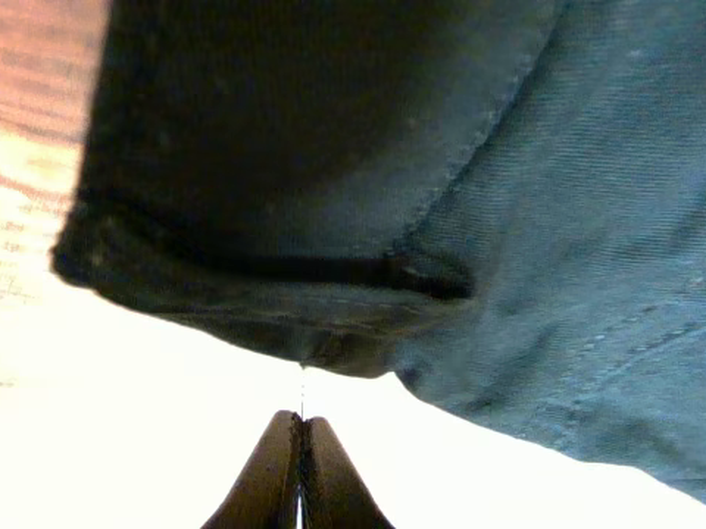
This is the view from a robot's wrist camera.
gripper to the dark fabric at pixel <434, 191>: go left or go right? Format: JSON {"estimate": "right"}
